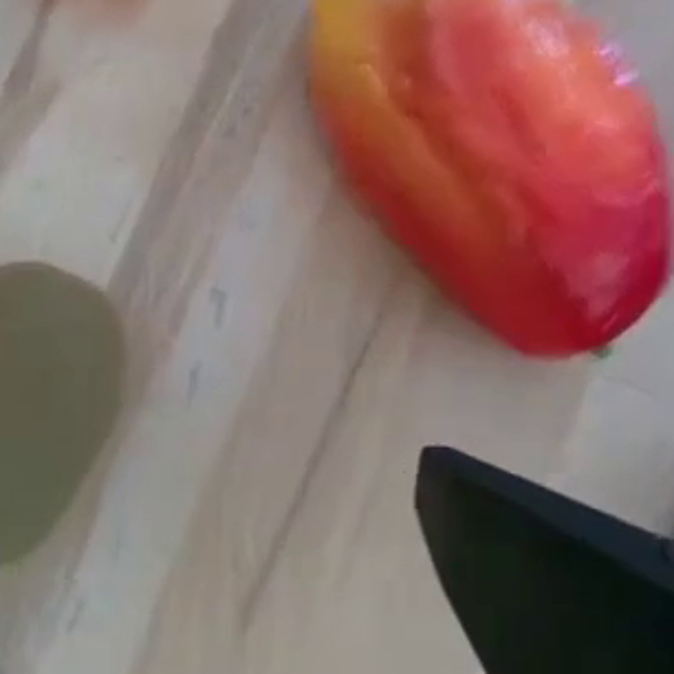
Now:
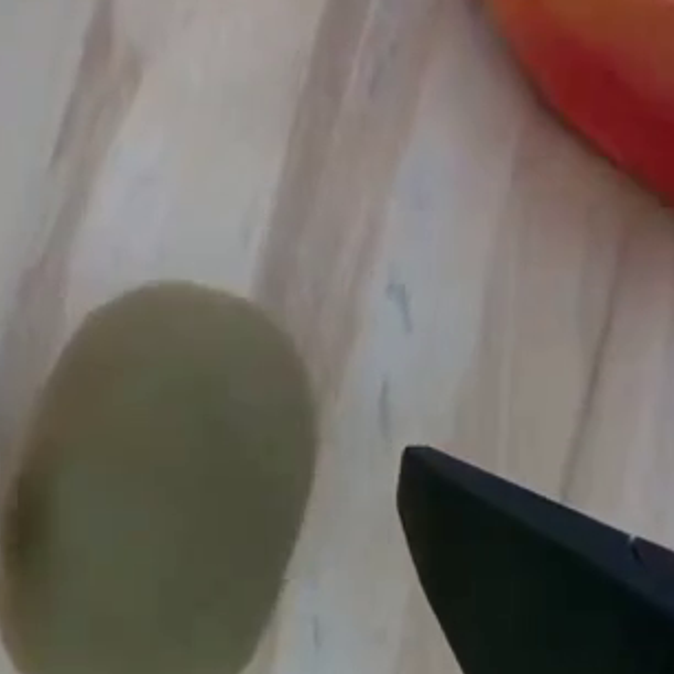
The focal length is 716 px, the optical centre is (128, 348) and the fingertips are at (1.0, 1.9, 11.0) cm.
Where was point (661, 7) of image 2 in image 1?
[395, 126]
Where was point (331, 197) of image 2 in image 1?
[181, 217]
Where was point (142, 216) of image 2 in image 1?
[35, 210]
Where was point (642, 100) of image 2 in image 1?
[389, 186]
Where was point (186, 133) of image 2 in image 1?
[80, 151]
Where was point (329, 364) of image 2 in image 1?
[157, 345]
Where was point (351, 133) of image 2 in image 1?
[205, 170]
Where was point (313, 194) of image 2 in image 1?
[169, 213]
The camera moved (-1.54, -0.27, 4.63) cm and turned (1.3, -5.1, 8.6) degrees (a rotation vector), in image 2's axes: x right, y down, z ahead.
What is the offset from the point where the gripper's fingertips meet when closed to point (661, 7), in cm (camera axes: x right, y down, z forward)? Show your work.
Same point in image 1: (395, 126)
Lens distortion: small
With the camera's turn undone = (395, 126) rotated by (-1.3, 5.1, -8.6) degrees = (431, 93)
Shift in x = 431 - 661 = -230 px
Pixels from centre = 431 - 128 = 303 px
Depth = (focal length × move right - pixels from centre × move ahead) / shift = (716 × (-1.54) - 303 × 4.63) / (-230) = (-1102.64 - 1402.89) / (-230) = -2505.53 / (-230) = 10.9 cm
Right of the camera = (x - centre x) × depth / focal length = (661 - 128) × 10.9 / 716 = 8.1 cm
Down from the camera = (y - centre y) × depth / focal length = (7 - 348) × 10.9 / 716 = -5.2 cm
From the fingertips = (right, down, depth) - fingertips = (8.1, -5.2, 10.9) - (1.0, 1.9, 11.0) = (7.1, -7.1, -0.1) cm
Is that point where the fingertips would close? no
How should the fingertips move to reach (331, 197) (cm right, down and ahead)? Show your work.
Same point in image 1: (181, 217)
Lens distortion: small
With the camera's turn undone = (181, 217) rotated by (-1.3, 5.1, -8.6) degrees = (226, 221)
Shift in x = 226 - 331 = -105 px
Pixels from centre = 226 - 128 = 98 px
Depth = (focal length × move right - pixels from centre × move ahead) / shift = (716 × (-1.54) - 98 × 4.63) / (-105) = (-1102.64 - 453.74) / (-105) = -1556.38 / (-105) = 14.8 cm
Right of the camera = (x - centre x) × depth / focal length = (331 - 128) × 14.8 / 716 = 4.2 cm
Down from the camera = (y - centre y) × depth / focal length = (197 - 348) × 14.8 / 716 = -3.1 cm
From the fingertips = (right, down, depth) - fingertips = (4.2, -3.1, 14.8) - (1.0, 1.9, 11.0) = (3.2, -5.0, 3.8) cm
Is that point where the fingertips would close? no
